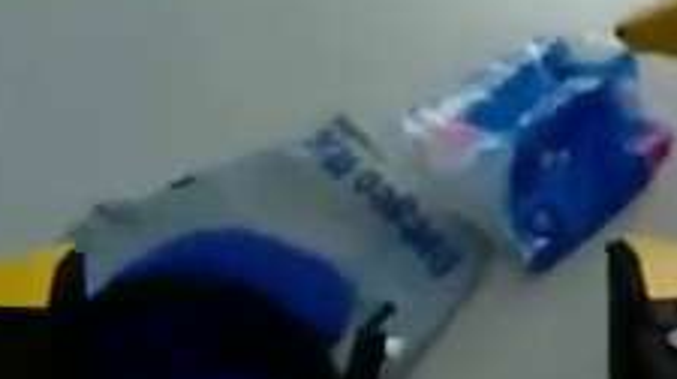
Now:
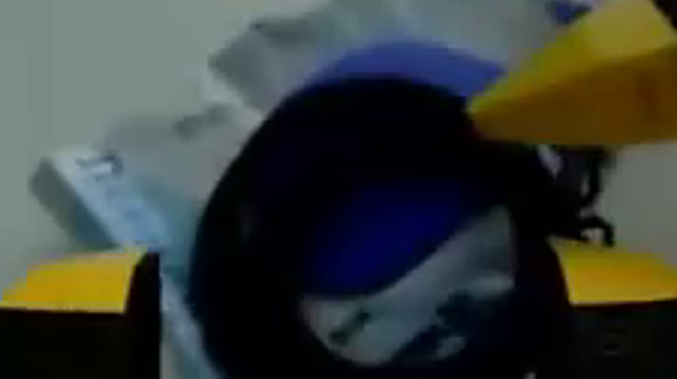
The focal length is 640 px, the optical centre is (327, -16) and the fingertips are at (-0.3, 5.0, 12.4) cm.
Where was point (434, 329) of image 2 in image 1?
out of view
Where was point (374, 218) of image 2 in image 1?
out of view
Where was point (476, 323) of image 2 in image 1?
out of view
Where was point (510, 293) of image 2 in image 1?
out of view
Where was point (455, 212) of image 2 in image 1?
out of view
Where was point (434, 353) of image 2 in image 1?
out of view
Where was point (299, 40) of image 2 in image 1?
[130, 225]
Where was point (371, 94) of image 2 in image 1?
[179, 284]
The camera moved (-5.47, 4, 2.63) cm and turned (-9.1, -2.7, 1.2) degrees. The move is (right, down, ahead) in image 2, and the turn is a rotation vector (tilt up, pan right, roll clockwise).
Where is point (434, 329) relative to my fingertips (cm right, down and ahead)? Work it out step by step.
Same point in image 1: out of view, so can't triangulate
Estimated depth ≈ 16.9 cm
Right of the camera ≈ 3.2 cm
Down from the camera ≈ 10.3 cm
From the fingertips = (right, down, depth) - fingertips = (3.2, 10.3, 16.9) - (-0.3, 5.0, 12.4) = (3.5, 5.3, 4.5) cm
Is that point where the fingertips would close? no
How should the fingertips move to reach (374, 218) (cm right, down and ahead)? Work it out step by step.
Same point in image 1: out of view, so can't triangulate
Estimated depth ≈ 18.7 cm
Right of the camera ≈ 1.5 cm
Down from the camera ≈ 7.2 cm
From the fingertips = (right, down, depth) - fingertips = (1.5, 7.2, 18.7) - (-0.3, 5.0, 12.4) = (1.8, 2.2, 6.3) cm
Is that point where the fingertips would close? no
